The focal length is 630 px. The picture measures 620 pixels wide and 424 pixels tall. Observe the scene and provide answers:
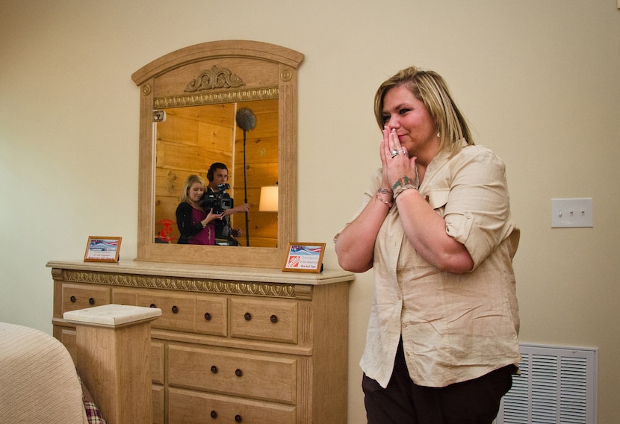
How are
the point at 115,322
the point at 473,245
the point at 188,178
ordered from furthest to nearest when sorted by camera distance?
the point at 188,178
the point at 115,322
the point at 473,245

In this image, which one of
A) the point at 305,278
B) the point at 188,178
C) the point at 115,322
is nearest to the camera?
the point at 115,322

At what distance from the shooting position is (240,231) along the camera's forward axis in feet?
10.5

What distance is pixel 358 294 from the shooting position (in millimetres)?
2933

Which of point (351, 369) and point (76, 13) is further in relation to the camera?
point (76, 13)

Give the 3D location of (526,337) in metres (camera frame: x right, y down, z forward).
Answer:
(0.90, 0.52, 2.66)

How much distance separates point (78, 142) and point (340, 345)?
208cm

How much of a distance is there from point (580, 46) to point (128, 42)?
2.42m

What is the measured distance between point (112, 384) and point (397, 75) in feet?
3.58

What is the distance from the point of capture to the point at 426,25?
2.86m

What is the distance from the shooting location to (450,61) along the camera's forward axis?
2809 millimetres

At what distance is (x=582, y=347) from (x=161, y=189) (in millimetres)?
2211

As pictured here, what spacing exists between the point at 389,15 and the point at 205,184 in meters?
1.23

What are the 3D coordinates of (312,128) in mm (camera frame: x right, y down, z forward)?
(12, -412, 3089)

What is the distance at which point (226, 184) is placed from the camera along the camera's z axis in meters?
3.18

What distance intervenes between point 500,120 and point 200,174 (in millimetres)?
1501

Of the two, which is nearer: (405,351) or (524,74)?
(405,351)

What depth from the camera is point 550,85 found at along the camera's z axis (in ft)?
8.65

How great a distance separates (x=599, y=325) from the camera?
8.35 feet

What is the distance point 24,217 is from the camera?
13.2 ft

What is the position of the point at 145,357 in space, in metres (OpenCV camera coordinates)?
(-0.47, 0.41, 1.77)

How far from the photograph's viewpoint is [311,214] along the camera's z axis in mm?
3081

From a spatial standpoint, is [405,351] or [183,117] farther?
[183,117]
